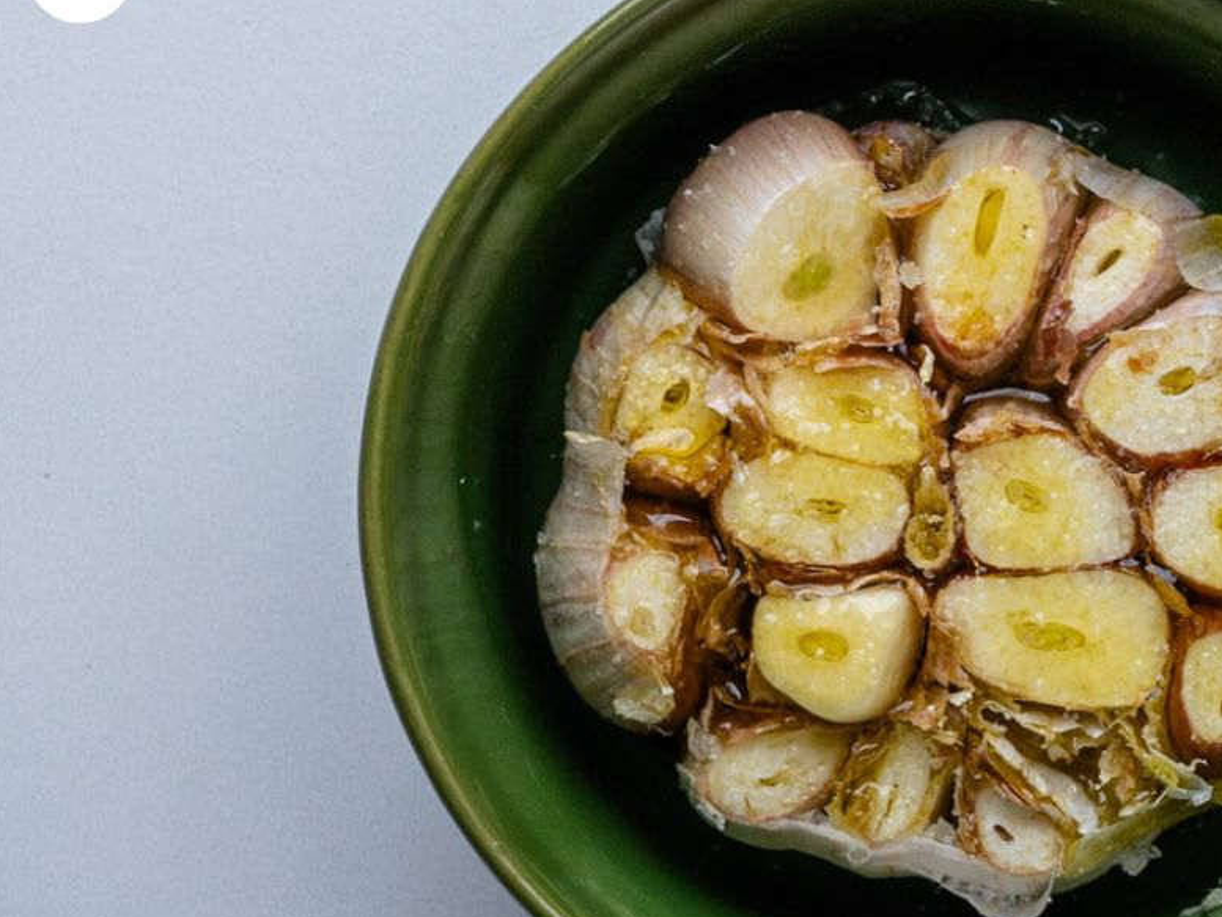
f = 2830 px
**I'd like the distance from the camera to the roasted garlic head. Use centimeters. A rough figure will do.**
about 21 cm

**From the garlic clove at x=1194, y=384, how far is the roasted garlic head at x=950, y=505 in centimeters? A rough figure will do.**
about 2 cm

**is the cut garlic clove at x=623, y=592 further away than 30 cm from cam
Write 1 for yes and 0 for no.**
0

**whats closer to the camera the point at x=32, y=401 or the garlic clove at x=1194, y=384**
the garlic clove at x=1194, y=384

